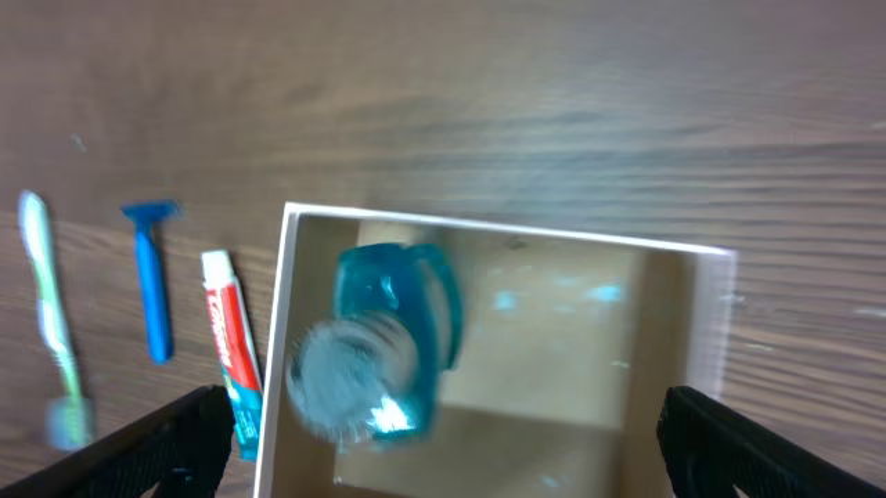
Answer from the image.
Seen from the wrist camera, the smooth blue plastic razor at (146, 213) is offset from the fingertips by 20.8 cm to the left.
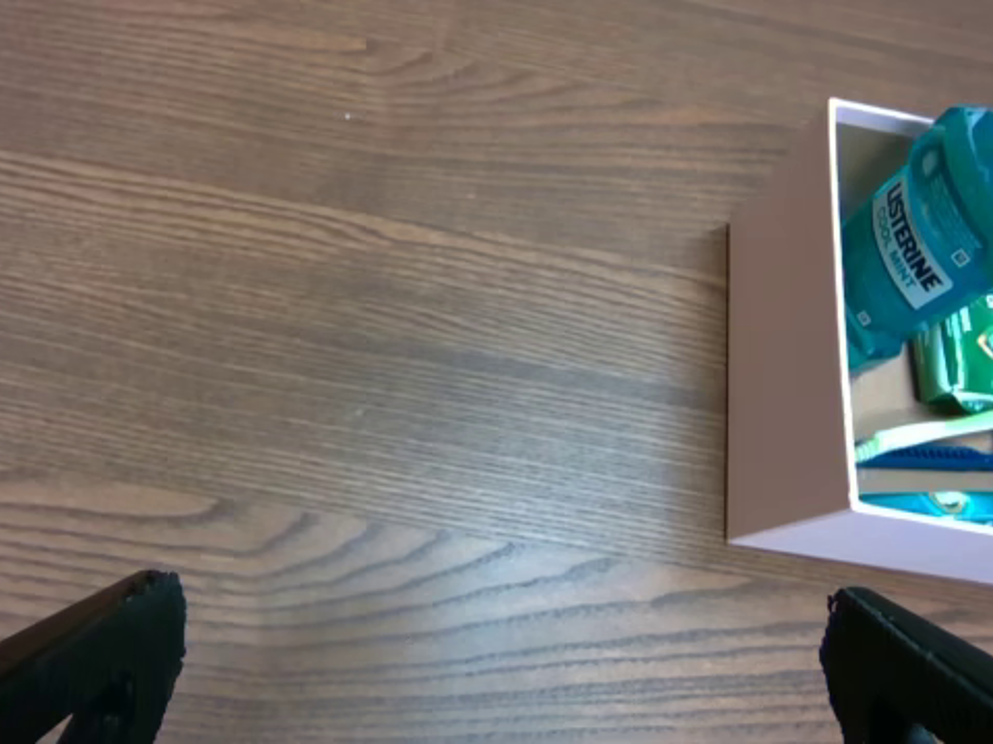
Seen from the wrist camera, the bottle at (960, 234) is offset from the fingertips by 18.3 cm to the right.
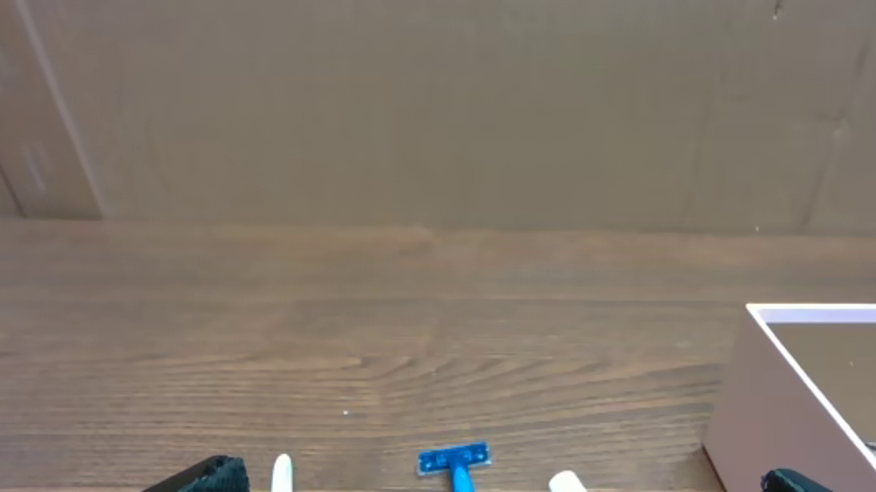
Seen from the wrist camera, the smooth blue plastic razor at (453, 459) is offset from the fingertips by 2.6 cm to the left.
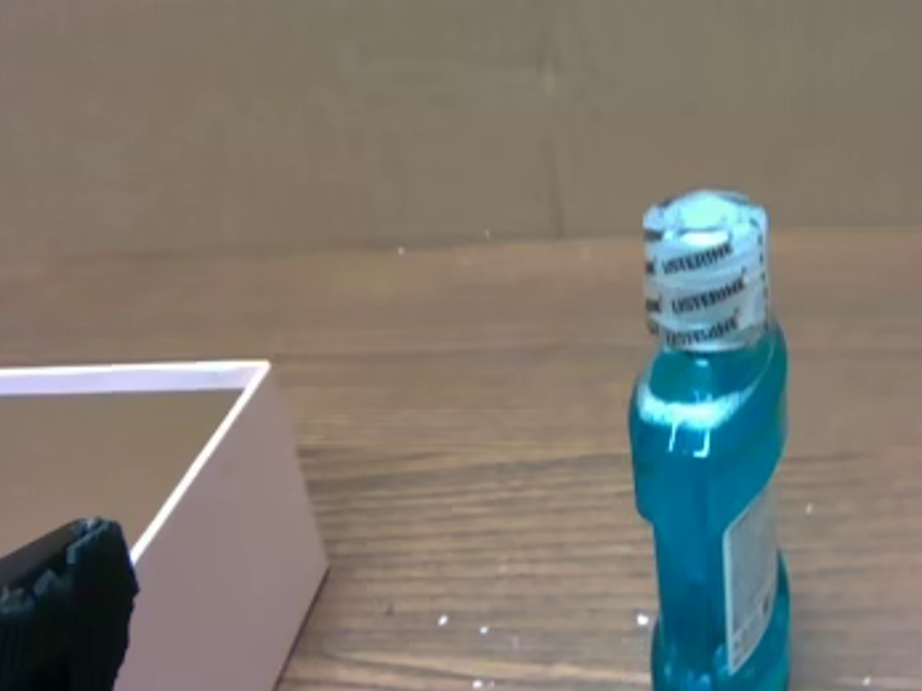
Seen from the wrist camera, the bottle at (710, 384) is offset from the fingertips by 4.4 cm to the right.
